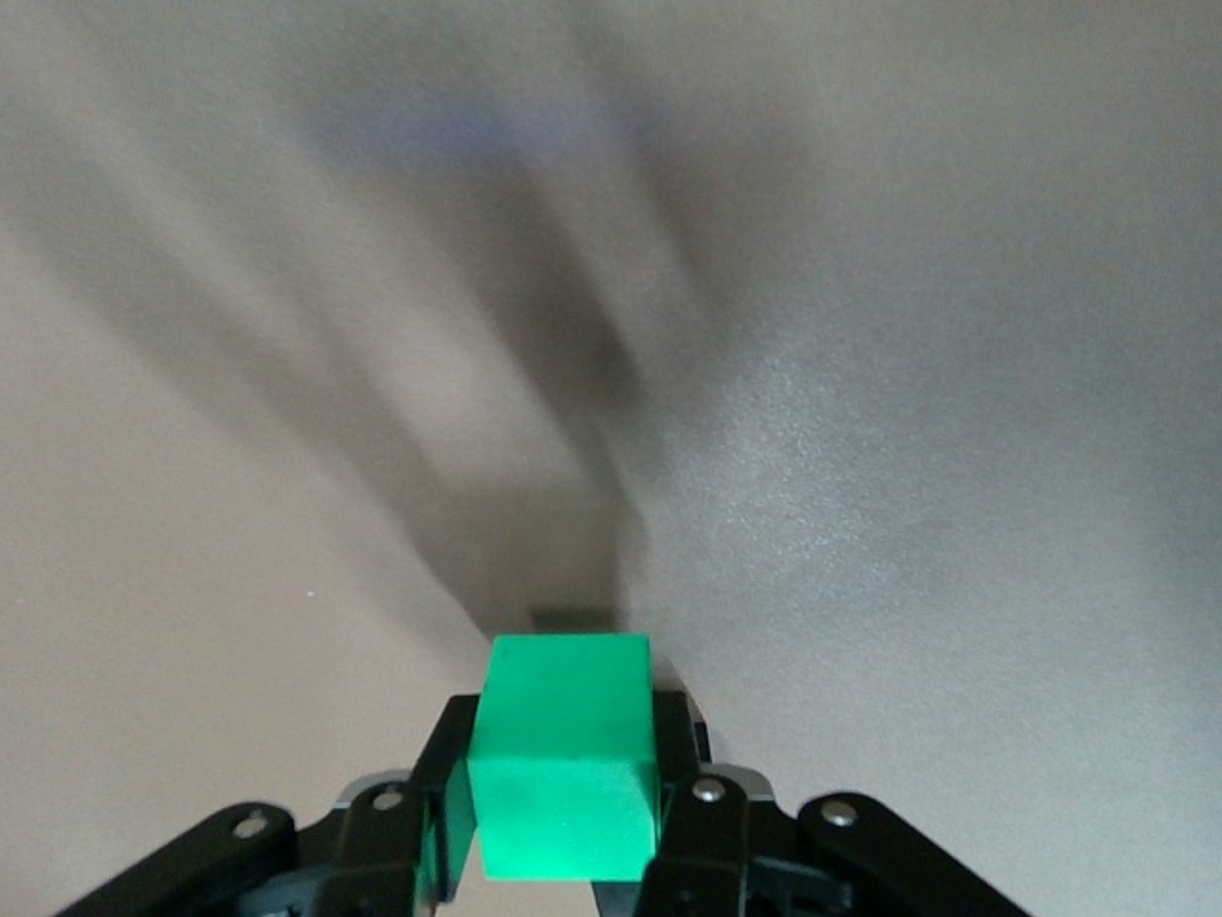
For the green cube located at (566, 774), the width is 3.5 cm.
